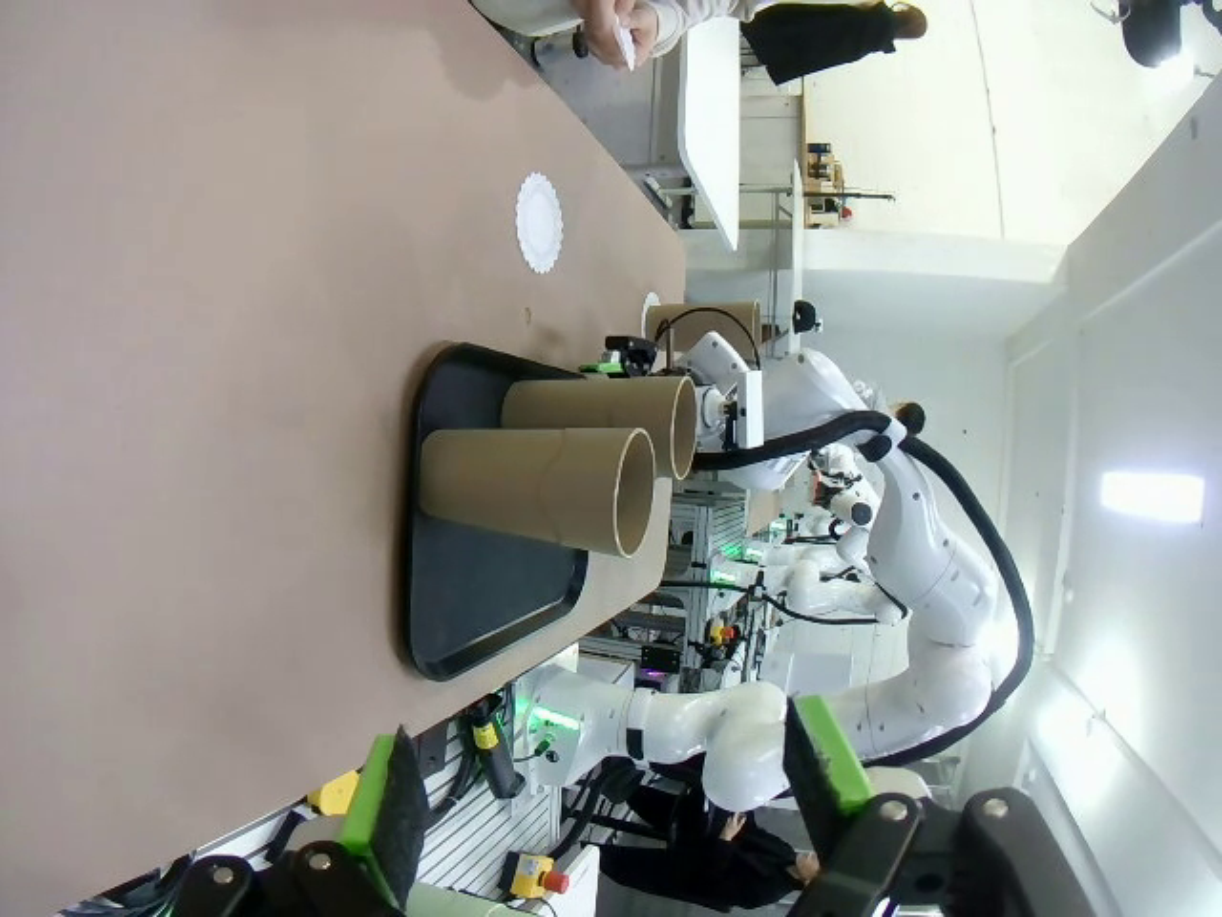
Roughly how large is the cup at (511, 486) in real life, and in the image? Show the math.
Actual span ≈ 16.6 cm
Opposite edges: (421, 481), (652, 494)
Apparent span = √((652 − 421)² + (494 − 481)²) = 231 px
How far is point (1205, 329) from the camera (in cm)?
210.7
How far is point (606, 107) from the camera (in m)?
1.530
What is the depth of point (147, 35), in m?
0.225
